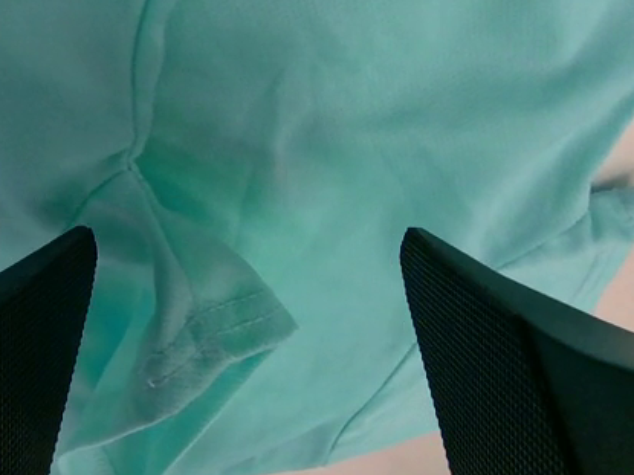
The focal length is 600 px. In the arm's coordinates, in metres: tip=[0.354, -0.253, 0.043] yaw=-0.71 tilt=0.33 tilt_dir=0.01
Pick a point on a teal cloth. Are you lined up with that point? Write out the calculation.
Teal cloth: pixel (249, 35)
Going straight down, the gripper lands at: (223, 175)
Offset right in the picture ≈ 0.008 m
Offset up in the picture ≈ 0.043 m
Picture right, in the arm's axes = (cos(yaw), sin(yaw)) = (cos(-0.71), sin(-0.71)) = (0.758, -0.652)
Picture up, in the arm's axes = (-sin(yaw), cos(yaw)) = (0.652, 0.758)
Move = offset right × picture right + offset up × picture up = 0.008 × (0.758, -0.652) + 0.043 × (0.652, 0.758) = (0.034, 0.027) m
Target = tip + move = (0.354, -0.253) + (0.034, 0.027) = (0.388, -0.226) m
Length of the move = √(0.034² + 0.027²) = 0.043 m
Lined up (within 0.02 m)? 0.043 ≥ 0.02, so no
